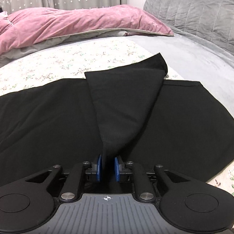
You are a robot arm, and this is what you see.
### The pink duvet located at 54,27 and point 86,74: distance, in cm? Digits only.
54.2

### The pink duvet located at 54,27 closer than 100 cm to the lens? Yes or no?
Yes

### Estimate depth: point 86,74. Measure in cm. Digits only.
26.4

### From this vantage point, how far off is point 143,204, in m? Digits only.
0.048

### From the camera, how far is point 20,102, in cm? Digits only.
23.1

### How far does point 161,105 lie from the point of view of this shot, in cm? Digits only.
22.7

